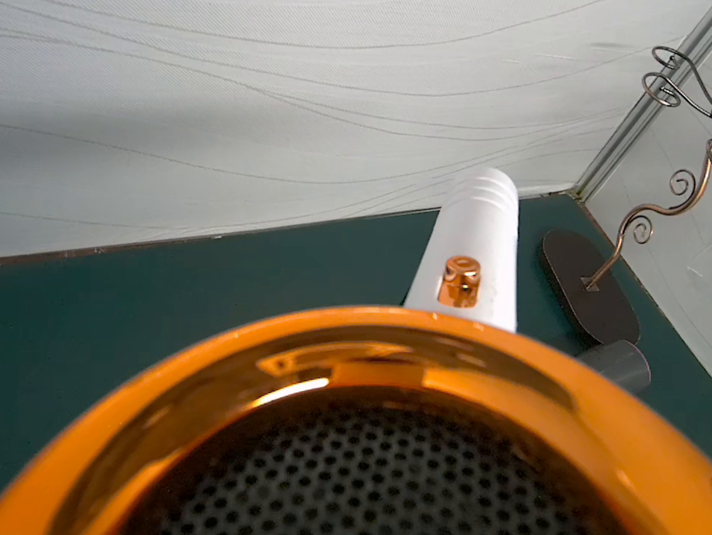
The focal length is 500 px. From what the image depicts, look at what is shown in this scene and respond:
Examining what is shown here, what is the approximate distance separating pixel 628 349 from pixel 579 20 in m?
0.415

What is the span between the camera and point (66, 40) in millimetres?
414

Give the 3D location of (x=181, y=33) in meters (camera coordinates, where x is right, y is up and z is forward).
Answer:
(-0.158, 0.200, 0.453)

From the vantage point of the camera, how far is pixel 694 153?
800mm

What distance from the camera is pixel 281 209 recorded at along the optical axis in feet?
2.297

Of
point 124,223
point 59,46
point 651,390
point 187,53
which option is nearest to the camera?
point 59,46

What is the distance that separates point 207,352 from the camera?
0.235 ft

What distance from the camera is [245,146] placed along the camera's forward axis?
0.590 metres

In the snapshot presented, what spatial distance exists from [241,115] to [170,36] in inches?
4.54

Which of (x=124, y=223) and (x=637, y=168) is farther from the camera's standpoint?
(x=637, y=168)

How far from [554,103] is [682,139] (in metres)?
0.244

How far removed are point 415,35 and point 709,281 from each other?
47.5 cm

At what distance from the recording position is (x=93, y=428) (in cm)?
6.4

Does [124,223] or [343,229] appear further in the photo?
[343,229]

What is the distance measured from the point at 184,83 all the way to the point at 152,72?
31 mm

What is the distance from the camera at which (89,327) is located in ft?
1.869

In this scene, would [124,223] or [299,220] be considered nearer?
[124,223]

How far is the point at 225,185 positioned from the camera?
62.3cm

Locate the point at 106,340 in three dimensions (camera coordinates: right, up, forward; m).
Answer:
(-0.276, -0.075, 0.566)

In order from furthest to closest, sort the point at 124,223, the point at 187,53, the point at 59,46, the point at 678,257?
1. the point at 678,257
2. the point at 124,223
3. the point at 187,53
4. the point at 59,46

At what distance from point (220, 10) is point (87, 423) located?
46.3 cm

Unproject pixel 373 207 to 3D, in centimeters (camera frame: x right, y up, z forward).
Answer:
(2.7, 9.0, 78.4)

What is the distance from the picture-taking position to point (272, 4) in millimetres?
468
